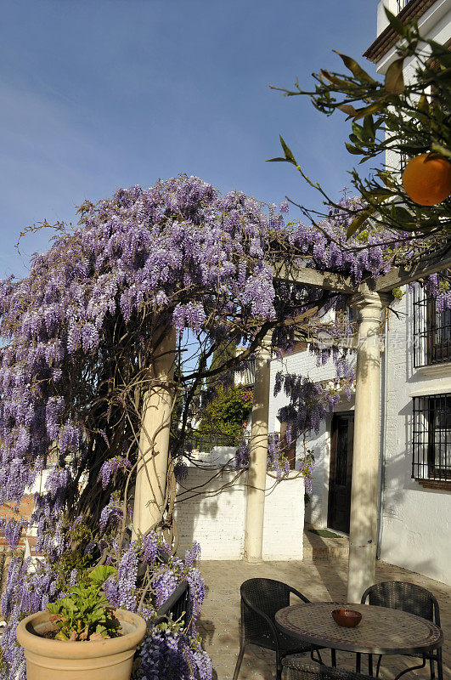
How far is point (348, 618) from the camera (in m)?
3.166
